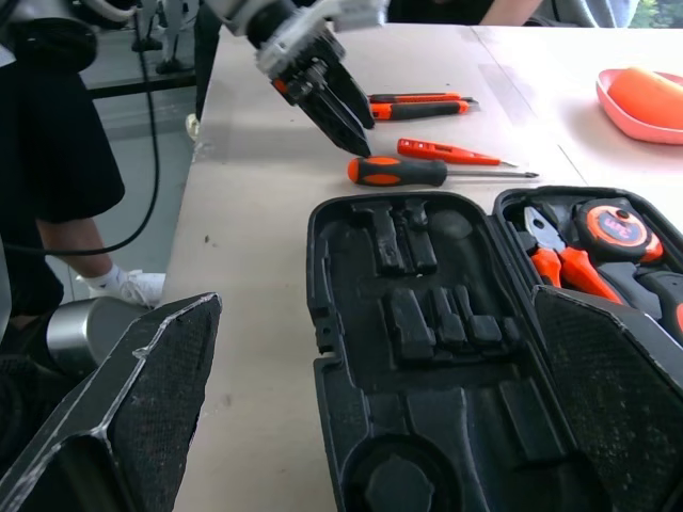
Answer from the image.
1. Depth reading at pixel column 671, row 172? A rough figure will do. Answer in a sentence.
That's 39 cm.
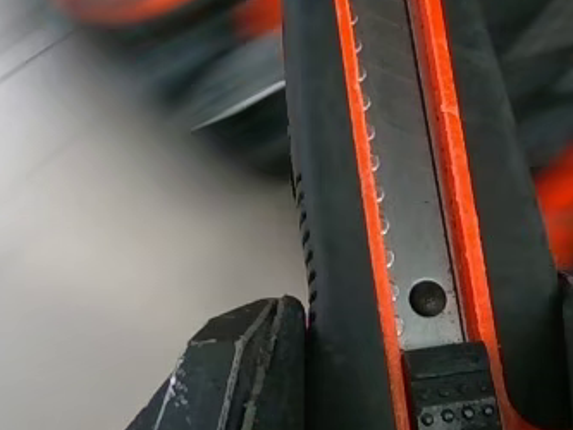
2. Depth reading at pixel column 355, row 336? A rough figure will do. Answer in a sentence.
That's 9 cm.
